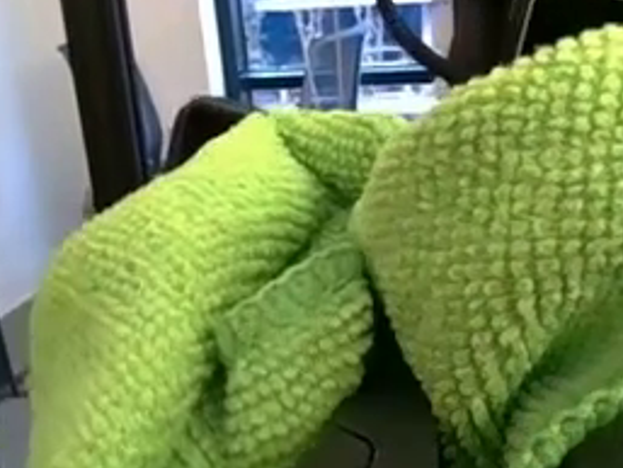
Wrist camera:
### What's the z-distance of the spot at pixel (389,430) from the camera? A rough figure will do.
7 cm

### Camera-to-spot at pixel (144,449) range? A rough figure will do.
9 cm

### Can you estimate how far the spot at pixel (214,27) is from the spot at pixel (551,246)? A rough figure will do.
381 cm

### What is the depth value of the spot at pixel (214,27)? A rough figure will do.
373 cm

### How long would a straight line from the spot at pixel (144,449) to the spot at pixel (583,107) be? A rough figure will do.
6 cm

### What depth would a depth sensor at the camera report for the spot at pixel (583,107)? A rough figure will do.
8 cm

